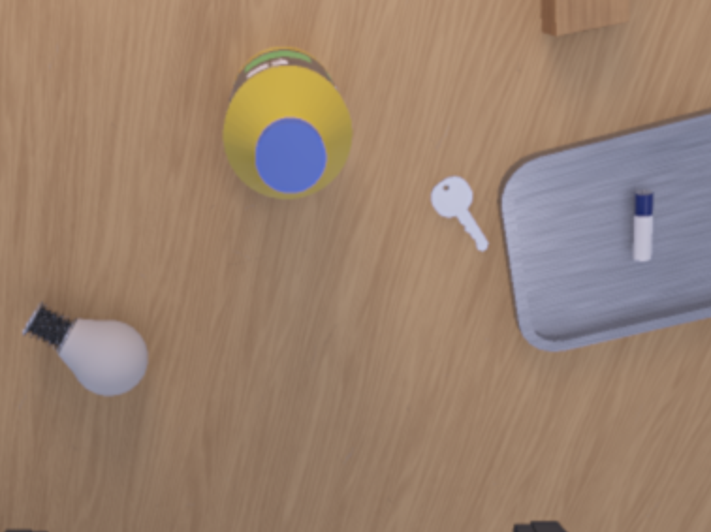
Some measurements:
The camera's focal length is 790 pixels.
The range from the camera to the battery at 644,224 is 516 millimeters.
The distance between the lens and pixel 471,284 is 532 millimeters.
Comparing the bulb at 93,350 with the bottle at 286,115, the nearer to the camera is the bottle.
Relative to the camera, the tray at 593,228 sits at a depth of 524 millimeters.
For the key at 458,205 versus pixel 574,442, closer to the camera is the key at 458,205.
